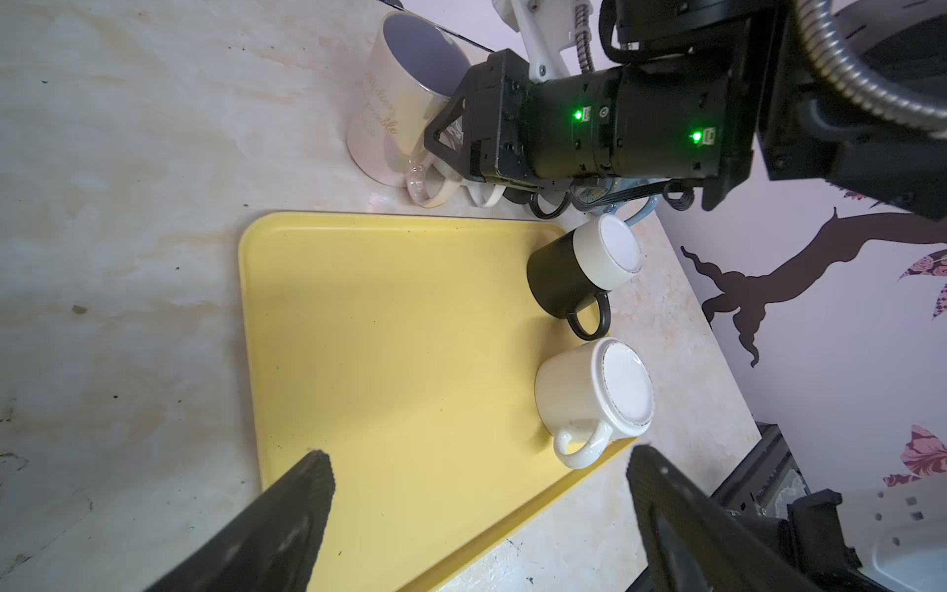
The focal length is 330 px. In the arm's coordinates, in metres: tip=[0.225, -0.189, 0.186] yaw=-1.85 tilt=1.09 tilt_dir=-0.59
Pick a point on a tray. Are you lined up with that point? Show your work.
Tray: at (402, 336)
Going straight down, the gripper lands at: (343, 487)
Error right in the picture ≈ 0.028 m
Error up in the picture ≈ 0.106 m
Picture right, in the arm's axes = (cos(yaw), sin(yaw)) = (cos(-1.85), sin(-1.85)) = (-0.276, -0.961)
Picture up, in the arm's axes = (-sin(yaw), cos(yaw)) = (0.961, -0.276)
Move = error right · picture right + error up · picture up = 0.028 · (-0.276, -0.961) + 0.106 · (0.961, -0.276) = (0.094, -0.056) m
New position = tip + move = (0.225, -0.189) + (0.094, -0.056) = (0.319, -0.245) m
Length of the move = √(0.094² + (-0.056)²) = 0.109 m
Lined up (within 0.02 m)? 0.109 ≥ 0.02, so no
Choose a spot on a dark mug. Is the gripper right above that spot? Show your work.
Dark mug: at (590, 260)
Going straight down, the gripper lands at: (343, 487)
Error right in the picture ≈ 0.187 m
Error up in the picture ≈ 0.187 m
Picture right, in the arm's axes = (cos(yaw), sin(yaw)) = (cos(-1.85), sin(-1.85)) = (-0.276, -0.961)
Picture up, in the arm's axes = (-sin(yaw), cos(yaw)) = (0.961, -0.276)
Move = error right · picture right + error up · picture up = 0.187 · (-0.276, -0.961) + 0.187 · (0.961, -0.276) = (0.128, -0.231) m
New position = tip + move = (0.225, -0.189) + (0.128, -0.231) = (0.353, -0.420) m
Length of the move = √(0.128² + (-0.231)²) = 0.264 m
Lined up (within 0.02 m)? 0.264 ≥ 0.02, so no
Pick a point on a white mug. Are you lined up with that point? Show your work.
White mug: at (593, 383)
Going straight down, the gripper lands at: (343, 487)
Error right in the picture ≈ 0.174 m
Error up in the picture ≈ 0.071 m
Picture right, in the arm's axes = (cos(yaw), sin(yaw)) = (cos(-1.85), sin(-1.85)) = (-0.276, -0.961)
Picture up, in the arm's axes = (-sin(yaw), cos(yaw)) = (0.961, -0.276)
Move = error right · picture right + error up · picture up = 0.174 · (-0.276, -0.961) + 0.071 · (0.961, -0.276) = (0.020, -0.187) m
New position = tip + move = (0.225, -0.189) + (0.020, -0.187) = (0.245, -0.376) m
Length of the move = √(0.020² + (-0.187)²) = 0.188 m
Lined up (within 0.02 m)? 0.188 ≥ 0.02, so no
